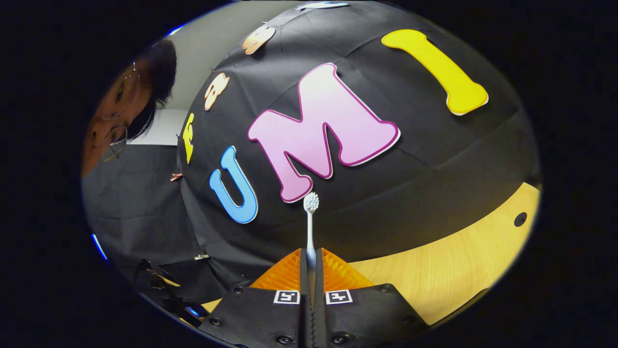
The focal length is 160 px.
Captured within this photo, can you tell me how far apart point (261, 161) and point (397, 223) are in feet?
1.42

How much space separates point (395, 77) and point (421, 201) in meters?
0.32

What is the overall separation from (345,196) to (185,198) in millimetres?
1188

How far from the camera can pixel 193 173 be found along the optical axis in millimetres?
803

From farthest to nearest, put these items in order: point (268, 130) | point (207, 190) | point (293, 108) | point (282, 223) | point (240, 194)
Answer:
point (207, 190) > point (240, 194) > point (282, 223) > point (268, 130) > point (293, 108)

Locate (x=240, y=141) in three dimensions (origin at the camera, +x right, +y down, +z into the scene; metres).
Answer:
(-0.249, -0.153, 0.510)

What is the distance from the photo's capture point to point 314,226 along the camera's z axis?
1.459 feet

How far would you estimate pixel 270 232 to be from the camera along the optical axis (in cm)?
56.2

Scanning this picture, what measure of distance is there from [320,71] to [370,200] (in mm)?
397

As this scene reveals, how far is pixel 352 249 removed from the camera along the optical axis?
1.370 ft

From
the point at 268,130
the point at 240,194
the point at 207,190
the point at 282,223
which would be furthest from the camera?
the point at 207,190

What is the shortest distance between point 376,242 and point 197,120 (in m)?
1.13

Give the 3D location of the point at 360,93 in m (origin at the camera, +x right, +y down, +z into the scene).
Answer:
(0.116, -0.219, 0.287)

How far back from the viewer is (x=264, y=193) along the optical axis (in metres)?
0.49

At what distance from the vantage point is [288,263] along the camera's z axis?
0.339ft

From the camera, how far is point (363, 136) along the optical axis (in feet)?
1.00

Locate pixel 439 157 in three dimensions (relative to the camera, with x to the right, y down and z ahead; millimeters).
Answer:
(268, -48, 231)

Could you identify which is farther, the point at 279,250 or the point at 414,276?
the point at 279,250

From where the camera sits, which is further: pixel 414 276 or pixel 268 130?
pixel 268 130

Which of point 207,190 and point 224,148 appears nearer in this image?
point 224,148

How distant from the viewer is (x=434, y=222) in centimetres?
26.7

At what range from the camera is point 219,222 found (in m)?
0.74

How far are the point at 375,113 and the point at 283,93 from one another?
0.901 feet
